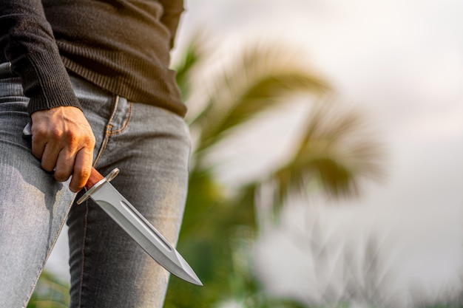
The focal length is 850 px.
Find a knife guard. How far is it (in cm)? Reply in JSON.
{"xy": [96, 182], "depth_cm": 105.3}
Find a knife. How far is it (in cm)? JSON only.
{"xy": [134, 222], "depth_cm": 105.8}
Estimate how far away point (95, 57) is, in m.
1.138
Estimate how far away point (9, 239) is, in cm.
98.3
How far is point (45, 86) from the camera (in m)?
1.037
